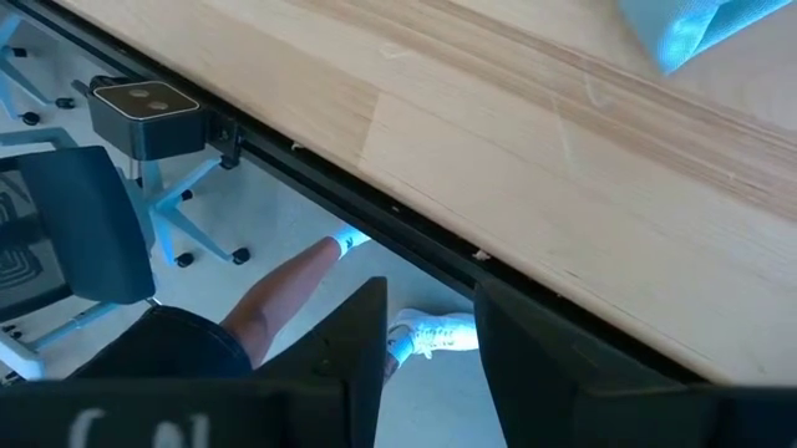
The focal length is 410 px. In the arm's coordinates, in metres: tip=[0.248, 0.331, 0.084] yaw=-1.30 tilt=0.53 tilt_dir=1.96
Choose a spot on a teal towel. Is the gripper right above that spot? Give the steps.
Teal towel: pixel (679, 26)
Where the gripper would land: (523, 192)
Gap right in the picture ~ 0.043 m
Gap up in the picture ~ 0.067 m
Picture right, in the arm's axes = (cos(yaw), sin(yaw)) = (cos(-1.30), sin(-1.30)) = (0.267, -0.964)
Picture up, in the arm's axes = (-sin(yaw), cos(yaw)) = (0.964, 0.267)
Move = gap right * picture right + gap up * picture up = 0.043 * (0.267, -0.964) + 0.067 * (0.964, 0.267) = (0.076, -0.024) m
New position = tip + move = (0.248, 0.331) + (0.076, -0.024) = (0.324, 0.307) m
Distance to move = sqrt(0.076**2 + (-0.024)**2) = 0.080 m
Lined up (within 0.02 m)? 0.080 >= 0.02, so no
